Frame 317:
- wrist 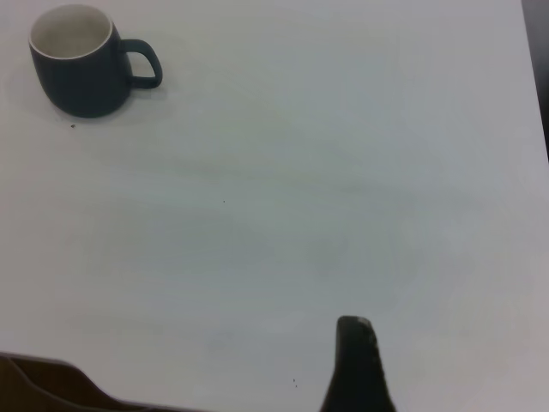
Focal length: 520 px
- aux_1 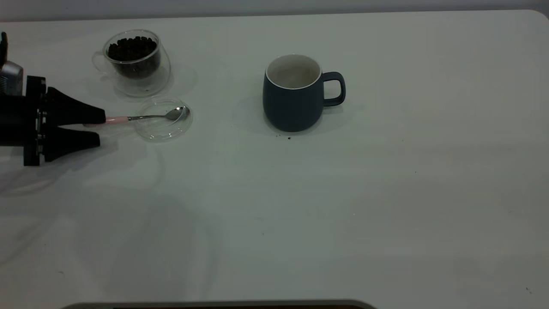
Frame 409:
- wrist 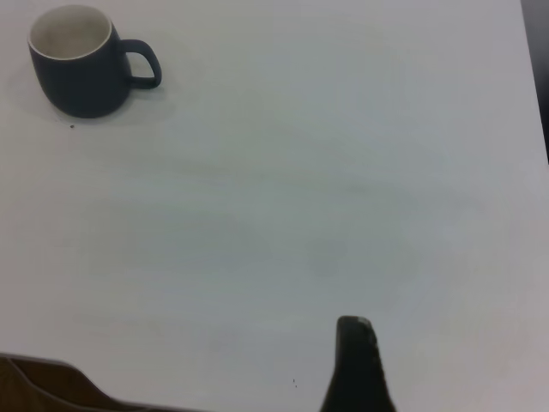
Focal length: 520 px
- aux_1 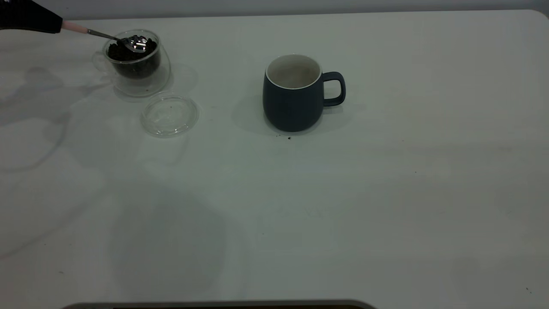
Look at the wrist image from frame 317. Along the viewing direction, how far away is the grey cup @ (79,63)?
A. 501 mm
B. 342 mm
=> A
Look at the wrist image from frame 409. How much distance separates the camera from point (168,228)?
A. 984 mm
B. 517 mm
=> B
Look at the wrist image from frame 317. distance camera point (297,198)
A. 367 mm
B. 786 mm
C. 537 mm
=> C
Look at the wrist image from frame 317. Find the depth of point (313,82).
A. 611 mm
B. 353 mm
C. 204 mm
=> A
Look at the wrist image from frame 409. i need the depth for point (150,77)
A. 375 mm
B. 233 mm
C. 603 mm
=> C
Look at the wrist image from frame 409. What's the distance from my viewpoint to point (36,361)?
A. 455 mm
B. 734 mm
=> A
